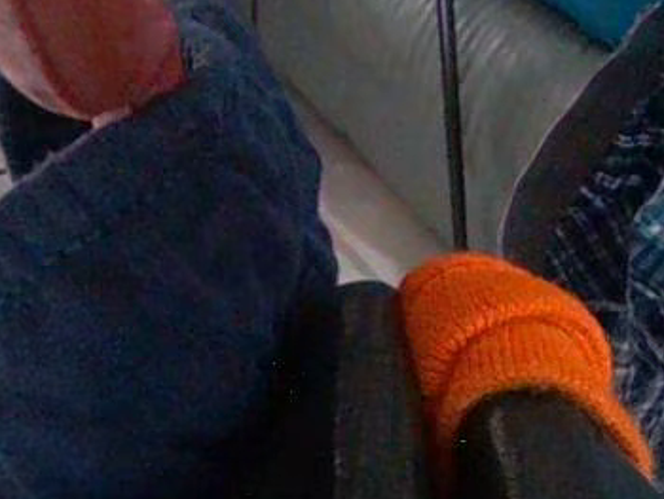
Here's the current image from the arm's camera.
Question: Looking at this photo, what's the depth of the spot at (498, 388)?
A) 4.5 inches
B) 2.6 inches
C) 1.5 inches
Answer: B

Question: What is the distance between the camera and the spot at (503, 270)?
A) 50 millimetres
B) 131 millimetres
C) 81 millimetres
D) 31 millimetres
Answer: C

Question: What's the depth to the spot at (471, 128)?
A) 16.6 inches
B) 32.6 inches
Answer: B

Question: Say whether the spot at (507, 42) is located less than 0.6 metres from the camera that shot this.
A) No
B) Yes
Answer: A

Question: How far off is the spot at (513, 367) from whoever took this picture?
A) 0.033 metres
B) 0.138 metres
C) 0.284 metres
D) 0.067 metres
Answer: D

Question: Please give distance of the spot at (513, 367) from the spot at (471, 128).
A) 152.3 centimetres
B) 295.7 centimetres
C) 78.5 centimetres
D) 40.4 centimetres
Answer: C

